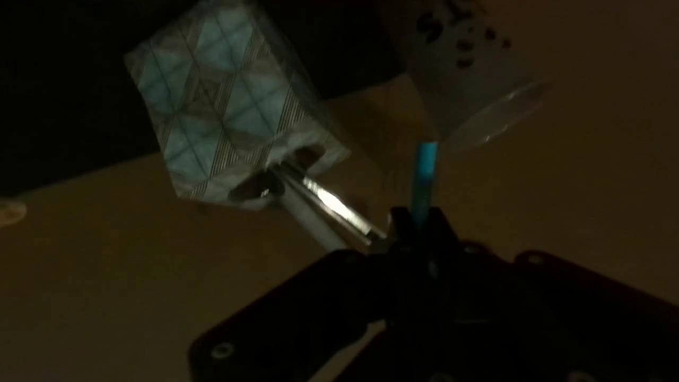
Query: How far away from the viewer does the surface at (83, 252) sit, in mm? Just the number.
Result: 409
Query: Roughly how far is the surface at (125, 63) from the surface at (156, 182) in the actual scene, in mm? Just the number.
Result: 150
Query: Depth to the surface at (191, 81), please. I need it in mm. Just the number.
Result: 275
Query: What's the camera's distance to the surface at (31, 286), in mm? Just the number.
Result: 406
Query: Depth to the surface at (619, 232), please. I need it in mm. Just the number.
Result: 491
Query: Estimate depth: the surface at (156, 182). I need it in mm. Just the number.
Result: 413
